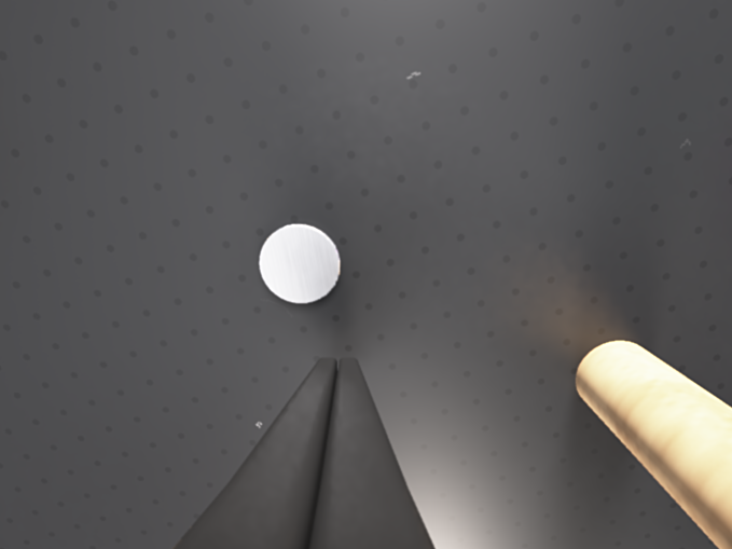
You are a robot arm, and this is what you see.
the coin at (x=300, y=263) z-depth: 12 cm.
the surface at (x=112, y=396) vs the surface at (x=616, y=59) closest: The surface at (x=616, y=59).
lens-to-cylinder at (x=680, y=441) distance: 9 cm.
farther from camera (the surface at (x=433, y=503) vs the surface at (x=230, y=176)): The surface at (x=433, y=503).
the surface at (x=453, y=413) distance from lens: 13 cm.
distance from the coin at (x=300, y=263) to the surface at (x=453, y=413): 7 cm.
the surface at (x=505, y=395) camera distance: 13 cm.
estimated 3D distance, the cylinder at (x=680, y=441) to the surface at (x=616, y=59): 10 cm.
